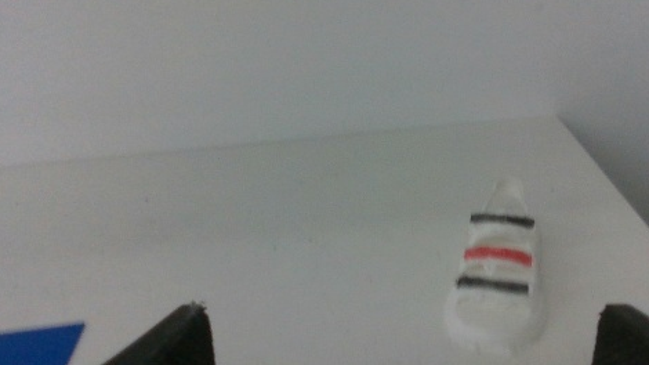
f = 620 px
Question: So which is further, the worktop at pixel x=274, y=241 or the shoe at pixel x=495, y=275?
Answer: The worktop.

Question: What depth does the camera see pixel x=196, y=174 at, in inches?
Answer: 23.7 in.

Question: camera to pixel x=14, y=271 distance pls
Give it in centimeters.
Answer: 48.8 cm.

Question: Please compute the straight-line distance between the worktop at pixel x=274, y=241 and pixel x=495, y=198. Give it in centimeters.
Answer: 17.5 cm.

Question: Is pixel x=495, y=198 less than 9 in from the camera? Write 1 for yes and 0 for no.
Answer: 0

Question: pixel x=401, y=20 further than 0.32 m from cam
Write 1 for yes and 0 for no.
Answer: 1

